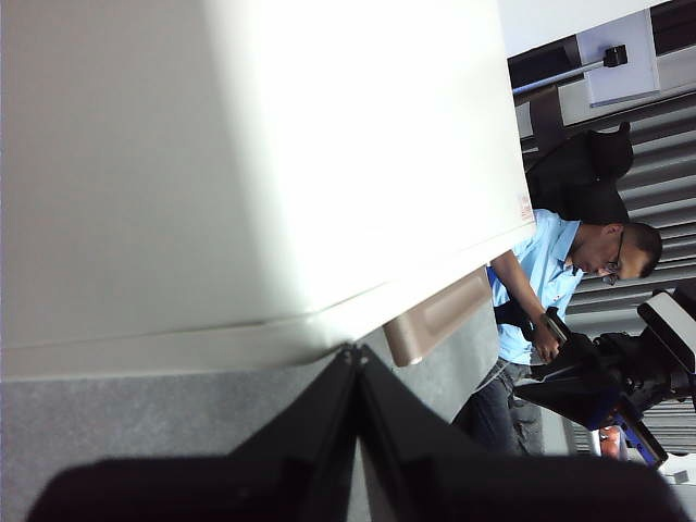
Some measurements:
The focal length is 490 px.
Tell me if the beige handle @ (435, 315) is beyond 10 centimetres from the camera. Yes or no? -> yes
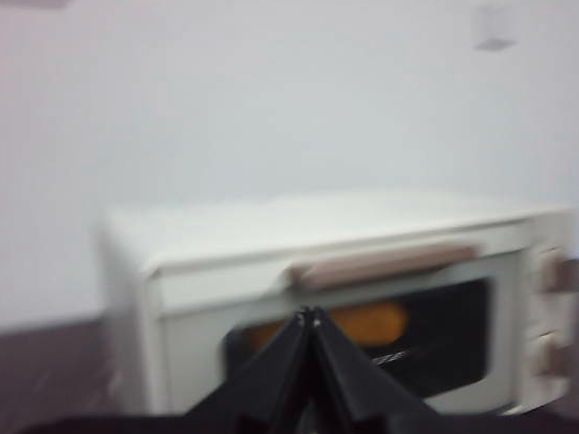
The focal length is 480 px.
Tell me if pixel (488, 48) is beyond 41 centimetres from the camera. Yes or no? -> yes
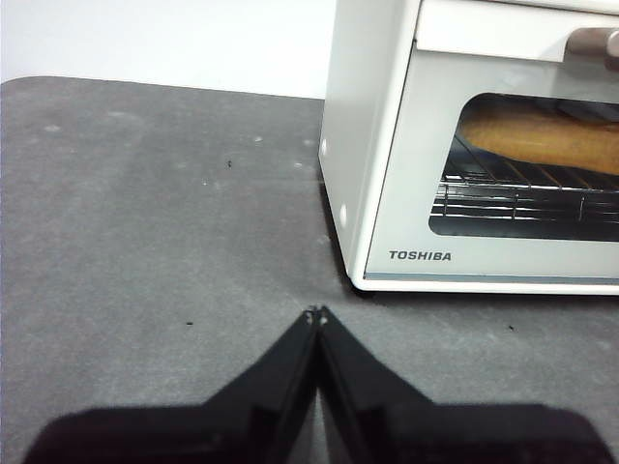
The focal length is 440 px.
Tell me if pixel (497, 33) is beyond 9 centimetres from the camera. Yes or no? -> yes
